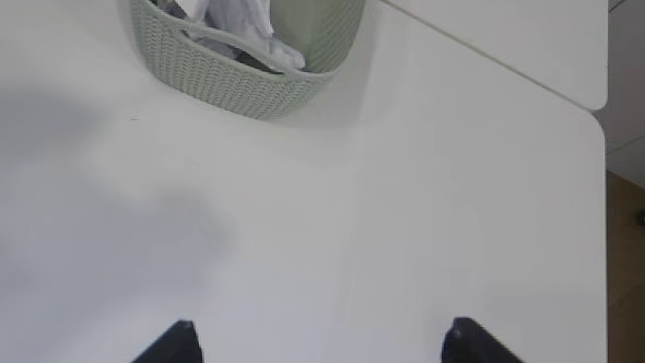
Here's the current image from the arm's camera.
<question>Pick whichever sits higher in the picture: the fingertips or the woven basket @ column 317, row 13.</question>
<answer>the woven basket @ column 317, row 13</answer>
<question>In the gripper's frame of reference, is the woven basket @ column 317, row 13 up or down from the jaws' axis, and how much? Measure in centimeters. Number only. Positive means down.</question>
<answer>-4.3</answer>
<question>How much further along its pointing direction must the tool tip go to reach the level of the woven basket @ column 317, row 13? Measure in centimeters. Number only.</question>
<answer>41.1</answer>
